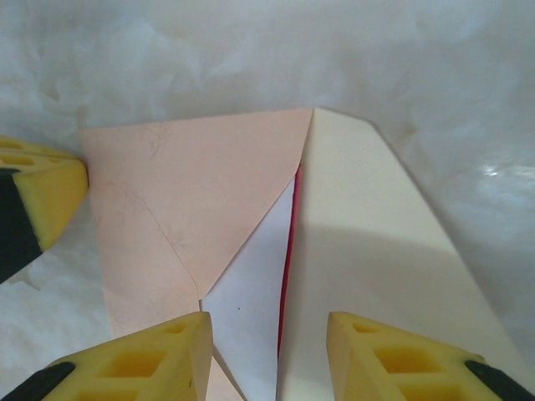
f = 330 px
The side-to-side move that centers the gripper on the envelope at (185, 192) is 3.4 centimetres to the left.
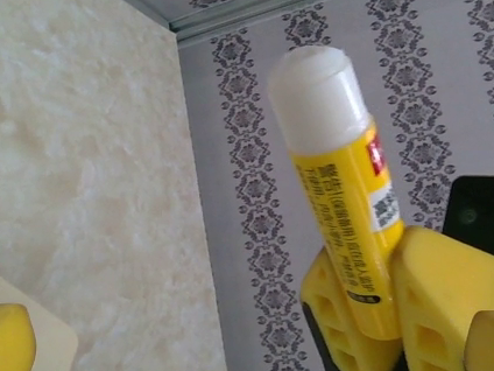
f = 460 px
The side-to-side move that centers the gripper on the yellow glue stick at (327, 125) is 2.0 centimetres to the right.
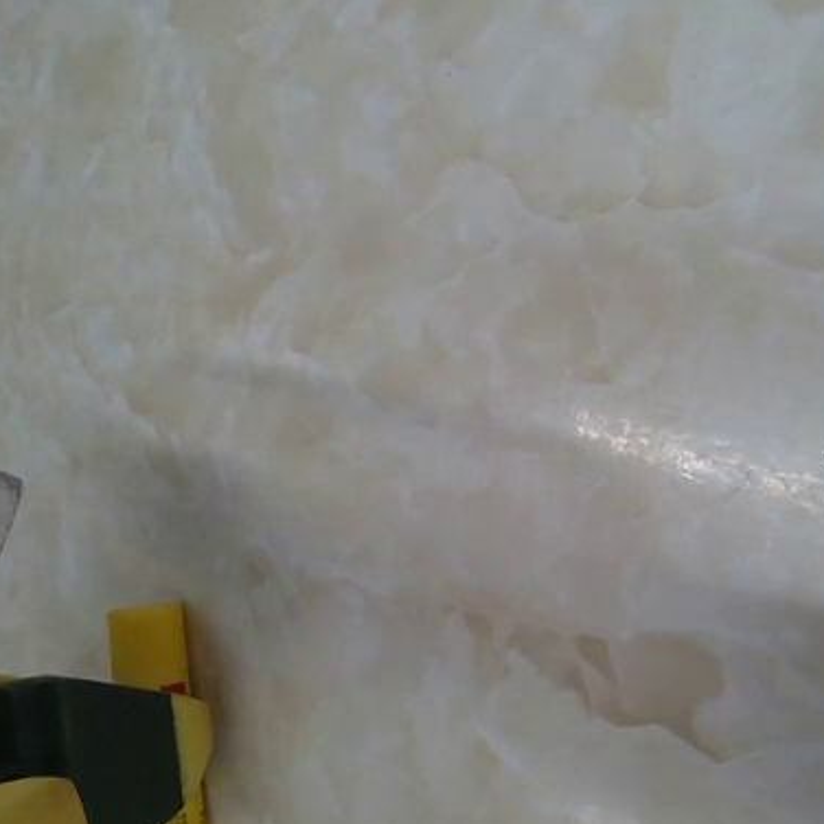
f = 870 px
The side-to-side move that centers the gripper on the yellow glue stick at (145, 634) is 12.5 centimetres to the left.
